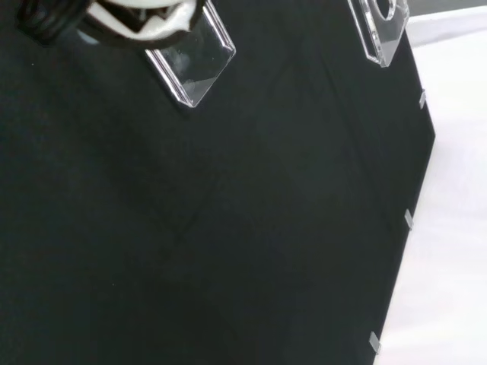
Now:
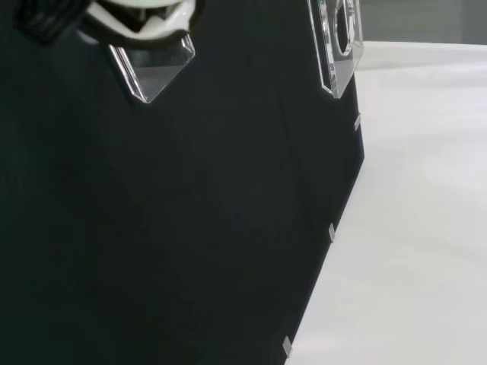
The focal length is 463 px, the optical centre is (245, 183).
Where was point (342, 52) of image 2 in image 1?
[385, 18]
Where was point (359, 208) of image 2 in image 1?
[436, 191]
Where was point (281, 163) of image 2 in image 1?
[342, 152]
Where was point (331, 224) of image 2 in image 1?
[407, 210]
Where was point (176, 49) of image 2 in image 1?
[216, 50]
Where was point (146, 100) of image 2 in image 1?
[192, 104]
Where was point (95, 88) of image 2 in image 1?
[140, 98]
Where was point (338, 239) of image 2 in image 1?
[417, 225]
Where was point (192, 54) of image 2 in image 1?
[232, 52]
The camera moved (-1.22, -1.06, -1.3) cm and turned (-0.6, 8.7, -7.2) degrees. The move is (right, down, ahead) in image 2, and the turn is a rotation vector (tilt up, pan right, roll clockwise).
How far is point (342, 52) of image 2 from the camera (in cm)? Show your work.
Same point in image 1: (385, 18)
Lens distortion: small
Without the rotation = (385, 18) rotated by (0.6, -8.7, 7.2) degrees = (331, 33)
Shift in y = 33 - 52 = -19 px
Pixels from centre = 33 - 183 = -150 px
Depth = (focal length * move down - pixels from centre * move ahead) / shift = (463 * (-1.06) - (-150) * (-1.3)) / (-19) = (-490.78 - 195) / (-19) = -685.78 / (-19) = 36.1 cm
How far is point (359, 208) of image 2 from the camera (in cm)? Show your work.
Same point in image 1: (436, 191)
Lens distortion: small
Without the rotation = (436, 191) rotated by (0.6, -8.7, 7.2) degrees = (356, 204)
Shift in y = 204 - 208 = -4 px, too small to triangulate
Depth: about 100.6 cm
